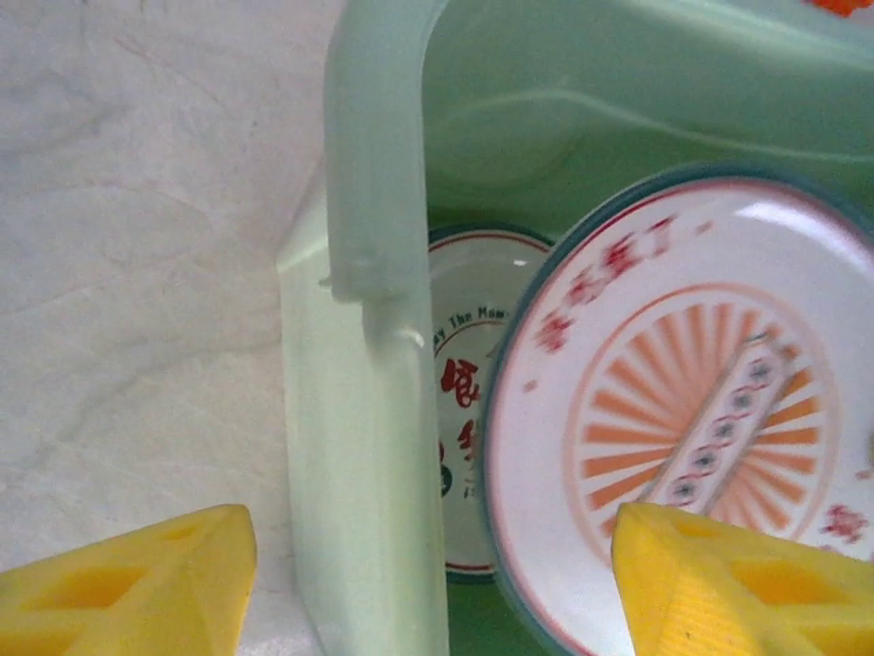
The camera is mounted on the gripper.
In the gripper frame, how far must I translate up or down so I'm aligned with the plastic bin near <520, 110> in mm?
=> In the gripper frame, the vertical correction needed to align with the plastic bin is 61 millimetres up.
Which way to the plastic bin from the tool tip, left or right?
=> Relative to the gripper, the plastic bin is on the right.
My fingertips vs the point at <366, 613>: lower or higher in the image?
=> In the image, the fingertips appear higher than the point at <366, 613>.
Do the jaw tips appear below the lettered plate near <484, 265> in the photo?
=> Yes.
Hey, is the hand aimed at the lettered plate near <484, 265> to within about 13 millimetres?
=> no
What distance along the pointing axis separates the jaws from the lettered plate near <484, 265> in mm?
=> Moving straight along its axis, the tool tip reaches the level of the lettered plate near <484, 265> after 189 millimetres.
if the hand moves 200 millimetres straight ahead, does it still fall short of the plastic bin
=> no
